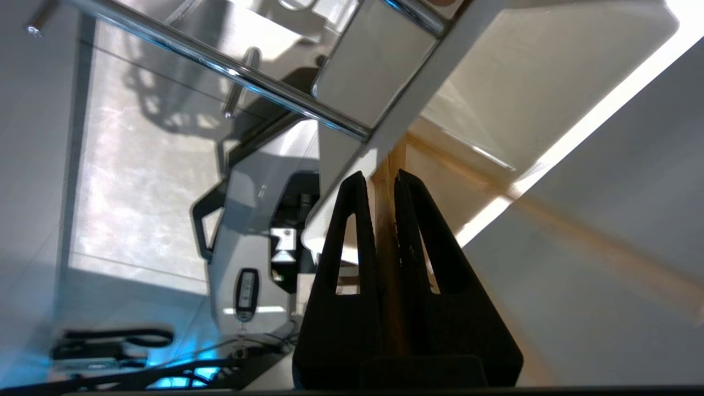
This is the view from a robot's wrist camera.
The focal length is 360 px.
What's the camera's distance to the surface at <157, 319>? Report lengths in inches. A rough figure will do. 46 inches
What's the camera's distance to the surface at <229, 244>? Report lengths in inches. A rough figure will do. 25 inches
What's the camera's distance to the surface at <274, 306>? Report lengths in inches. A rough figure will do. 30 inches
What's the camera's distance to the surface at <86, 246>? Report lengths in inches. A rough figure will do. 37 inches
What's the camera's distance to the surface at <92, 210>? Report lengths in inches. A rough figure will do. 34 inches
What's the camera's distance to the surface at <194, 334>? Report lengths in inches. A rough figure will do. 48 inches
